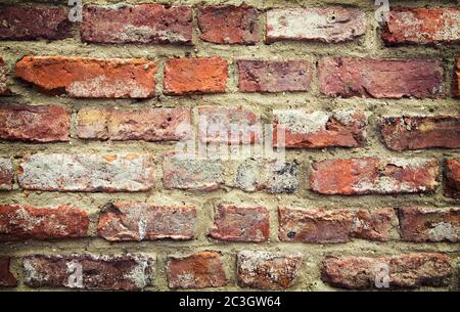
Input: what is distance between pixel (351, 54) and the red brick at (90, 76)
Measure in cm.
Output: 43.1 centimeters
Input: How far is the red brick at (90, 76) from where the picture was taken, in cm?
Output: 89.4 centimeters
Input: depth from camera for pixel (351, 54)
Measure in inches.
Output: 36.0 inches
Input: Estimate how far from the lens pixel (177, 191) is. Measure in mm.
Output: 913 millimeters
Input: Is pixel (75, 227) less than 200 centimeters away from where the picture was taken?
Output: Yes
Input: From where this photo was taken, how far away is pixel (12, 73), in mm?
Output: 897 millimeters
